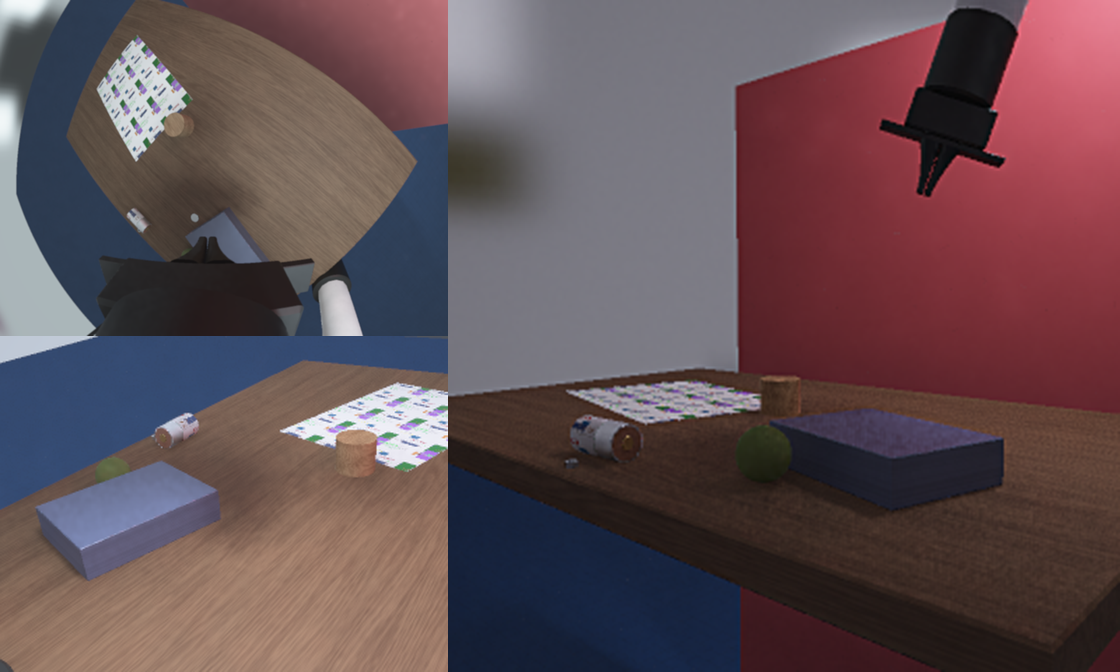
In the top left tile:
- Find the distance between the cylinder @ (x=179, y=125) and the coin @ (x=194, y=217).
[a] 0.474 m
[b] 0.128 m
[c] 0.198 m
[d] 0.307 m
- c
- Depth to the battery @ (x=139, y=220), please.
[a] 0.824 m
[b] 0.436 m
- b
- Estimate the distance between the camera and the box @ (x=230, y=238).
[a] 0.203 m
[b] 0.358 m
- b
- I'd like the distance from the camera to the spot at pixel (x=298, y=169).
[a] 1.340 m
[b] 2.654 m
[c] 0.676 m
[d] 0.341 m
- d
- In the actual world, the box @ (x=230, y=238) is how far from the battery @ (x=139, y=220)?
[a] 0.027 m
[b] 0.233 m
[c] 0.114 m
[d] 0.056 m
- b
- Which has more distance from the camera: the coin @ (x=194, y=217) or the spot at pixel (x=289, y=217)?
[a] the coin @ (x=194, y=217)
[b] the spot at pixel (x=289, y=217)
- a
